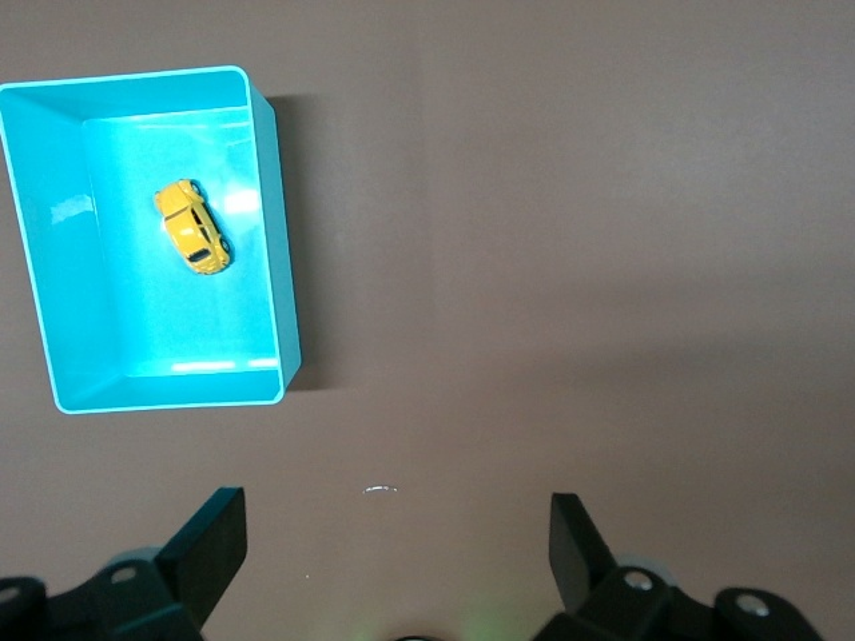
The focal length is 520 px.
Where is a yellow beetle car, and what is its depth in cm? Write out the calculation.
Location: (201, 243)
Edges: (169, 184), (215, 272)
Size in pixels = √((215 − 169)² + (272 − 184)²) = 99 px
True size ≈ 10.6 cm
Distance = focal length × true size ÷ size in pixels = 520 × 10.6 ÷ 99 = 55.7 cm
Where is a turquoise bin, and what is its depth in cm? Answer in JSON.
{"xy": [143, 333], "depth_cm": 61.8}
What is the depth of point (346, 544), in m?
0.661
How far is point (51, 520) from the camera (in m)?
0.665
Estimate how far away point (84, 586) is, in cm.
10.5
